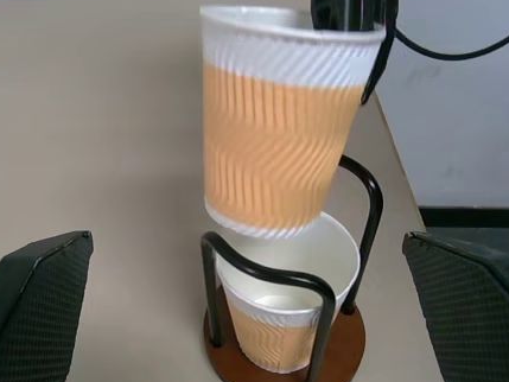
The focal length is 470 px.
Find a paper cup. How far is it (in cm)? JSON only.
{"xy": [284, 81], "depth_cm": 17.4}
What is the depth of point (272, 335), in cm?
24.7
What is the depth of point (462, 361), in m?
0.08
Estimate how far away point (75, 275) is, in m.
0.09
